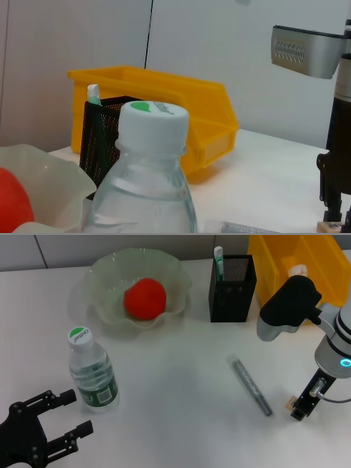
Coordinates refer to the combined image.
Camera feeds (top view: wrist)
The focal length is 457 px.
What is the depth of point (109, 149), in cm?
49.5
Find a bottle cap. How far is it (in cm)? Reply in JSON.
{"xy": [154, 121], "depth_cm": 19.7}
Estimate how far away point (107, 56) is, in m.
0.842
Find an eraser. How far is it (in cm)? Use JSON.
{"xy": [330, 231], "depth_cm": 48.3}
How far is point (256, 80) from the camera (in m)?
0.924
